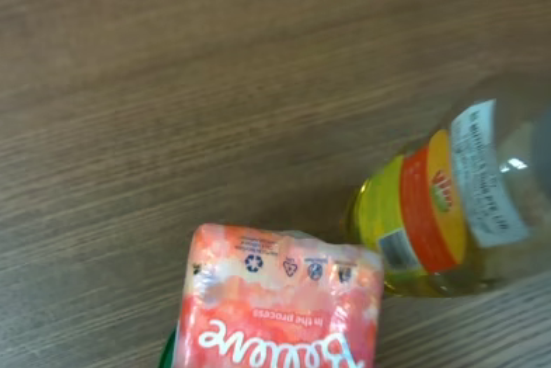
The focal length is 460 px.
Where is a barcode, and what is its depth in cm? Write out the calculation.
Position in the image: (396, 247)
Endpoints: (389, 233), (405, 269)
Size in pixels = sqrt((405 - 389)^2 + (269 - 233)^2) = 39 px
Actual size ≈ 1.5 cm
Distance from the camera = focal length * actual size / size in pixels = 460 * 1.5 / 39 = 17.7 cm
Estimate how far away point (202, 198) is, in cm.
23.4
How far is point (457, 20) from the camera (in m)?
0.267
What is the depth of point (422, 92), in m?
0.258
